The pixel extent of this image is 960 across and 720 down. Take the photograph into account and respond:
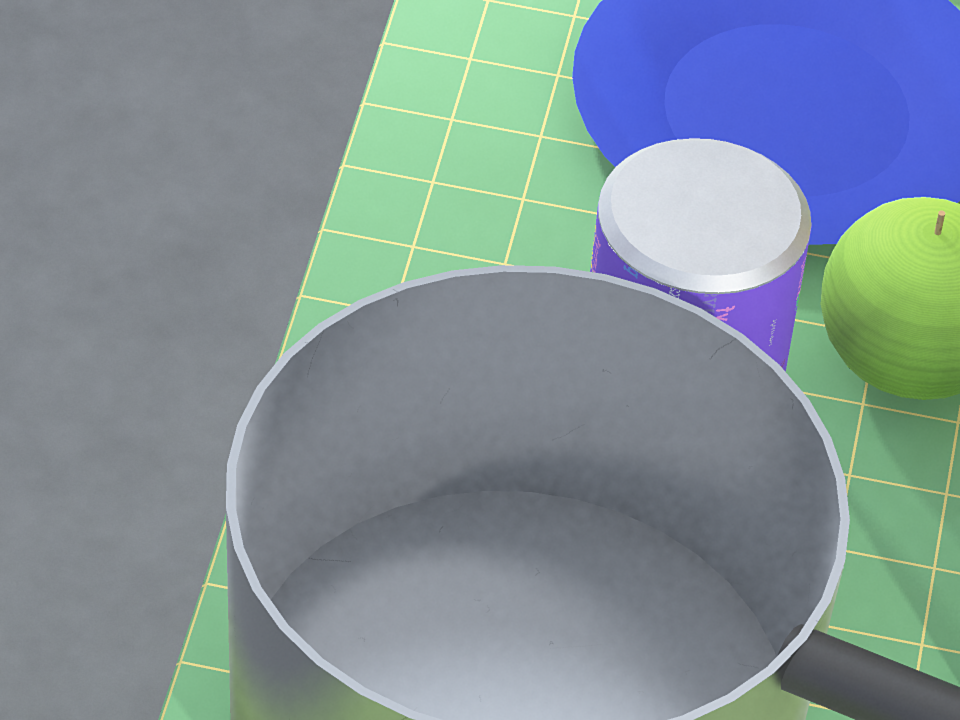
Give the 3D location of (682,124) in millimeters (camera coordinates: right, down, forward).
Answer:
(79, -92, 1518)

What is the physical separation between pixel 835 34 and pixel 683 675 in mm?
334

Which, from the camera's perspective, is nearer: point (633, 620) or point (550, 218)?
point (633, 620)

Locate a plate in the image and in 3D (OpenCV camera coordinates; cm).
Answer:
(786, 91), at (12.1, -10.6, 153.4)

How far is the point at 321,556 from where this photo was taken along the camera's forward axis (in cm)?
136.2

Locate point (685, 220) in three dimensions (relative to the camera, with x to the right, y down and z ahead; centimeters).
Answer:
(7.1, -4.8, 133.5)

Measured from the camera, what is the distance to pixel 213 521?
253.5cm

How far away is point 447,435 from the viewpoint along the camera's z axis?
1.361m

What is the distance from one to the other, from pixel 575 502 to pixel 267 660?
0.197 metres

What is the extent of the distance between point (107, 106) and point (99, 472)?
1.129 feet

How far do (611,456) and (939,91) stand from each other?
0.839 feet

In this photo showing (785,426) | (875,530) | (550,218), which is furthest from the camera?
(550,218)

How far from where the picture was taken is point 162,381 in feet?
8.575

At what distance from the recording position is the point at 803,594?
51.33 inches

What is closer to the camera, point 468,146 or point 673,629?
point 673,629

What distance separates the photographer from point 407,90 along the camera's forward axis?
1.528 m

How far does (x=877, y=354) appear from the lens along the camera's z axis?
139.7cm

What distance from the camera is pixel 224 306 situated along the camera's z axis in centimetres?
266.3
